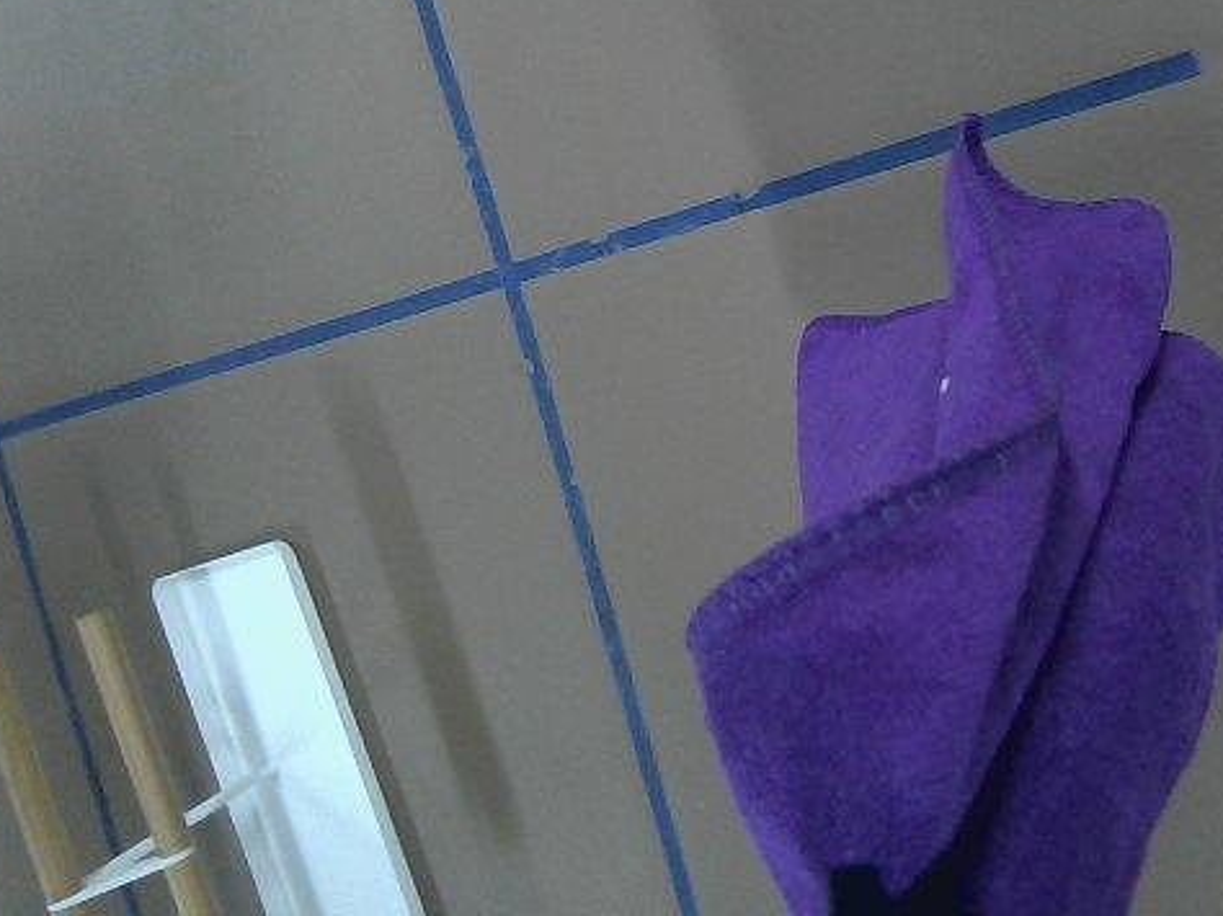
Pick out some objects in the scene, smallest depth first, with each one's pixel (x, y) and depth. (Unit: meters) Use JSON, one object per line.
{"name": "wooden rod", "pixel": [114, 677], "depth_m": 0.564}
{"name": "white plastic tray", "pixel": [308, 808], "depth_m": 0.667}

